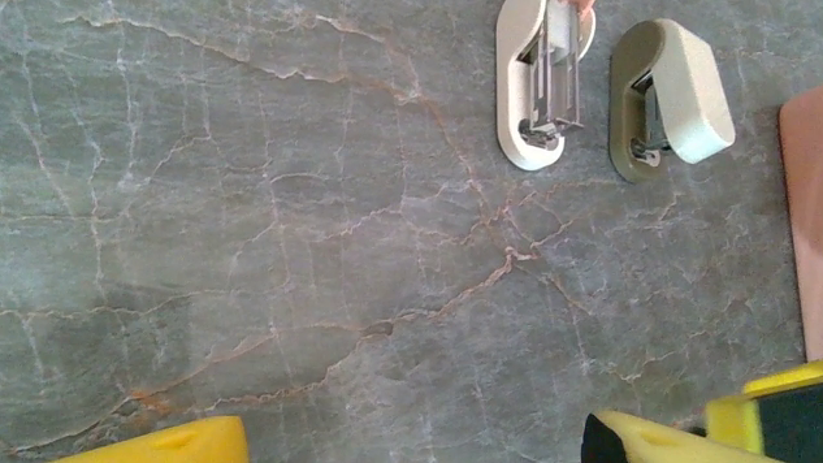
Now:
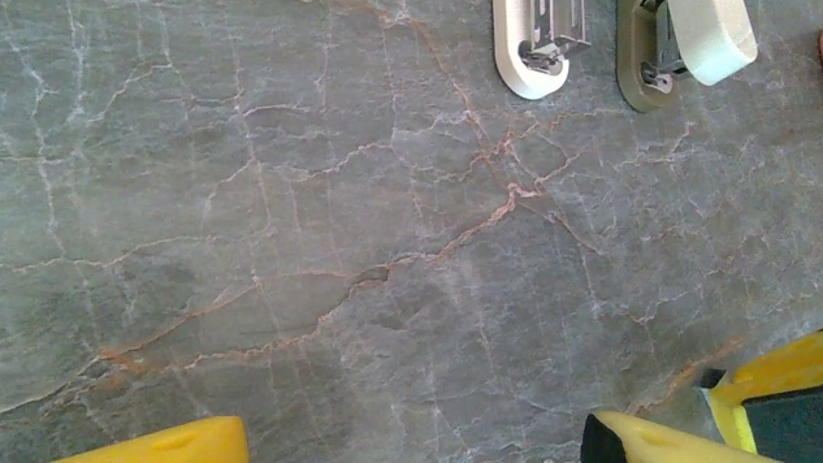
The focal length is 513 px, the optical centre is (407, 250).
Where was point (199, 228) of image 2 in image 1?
[225, 282]
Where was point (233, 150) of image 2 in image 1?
[259, 213]
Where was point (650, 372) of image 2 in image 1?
hidden
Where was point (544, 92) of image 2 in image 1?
[541, 165]
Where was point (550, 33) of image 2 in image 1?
[547, 114]
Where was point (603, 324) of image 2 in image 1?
[592, 381]
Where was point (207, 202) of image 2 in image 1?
[234, 259]
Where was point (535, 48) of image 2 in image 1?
[533, 127]
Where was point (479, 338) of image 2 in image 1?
[474, 391]
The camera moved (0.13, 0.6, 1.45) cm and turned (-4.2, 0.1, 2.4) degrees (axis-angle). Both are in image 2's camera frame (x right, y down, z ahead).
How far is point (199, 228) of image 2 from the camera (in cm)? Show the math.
Match in image 1: (225, 282)
Lens distortion: small
Without the rotation = (225, 282) rotated by (4.2, -0.1, -2.4) degrees = (225, 252)
Shift in x = 225 - 199 = 26 px
Pixels from centre = 225 - 407 = -182 px
Depth = (focal length * move right - pixels from centre * move ahead) / shift = (513 * 0.13 - (-182) * 1.45) / 26 = (66.69 - (-263.9)) / 26 = 330.59 / 26 = 12.7 cm
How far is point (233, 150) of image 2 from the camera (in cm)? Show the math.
Match in image 1: (259, 213)
Lens distortion: small
Without the rotation = (259, 213) rotated by (4.2, -0.1, -2.4) degrees = (255, 181)
Shift in y = 181 - 150 = 31 px
Pixels from centre = 181 - 250 = -69 px
Depth = (focal length * move down - pixels from centre * move ahead) / shift = (513 * 0.6 - (-69) * 1.45) / 31 = (307.8 - (-100.05)) / 31 = 407.85 / 31 = 13.2 cm
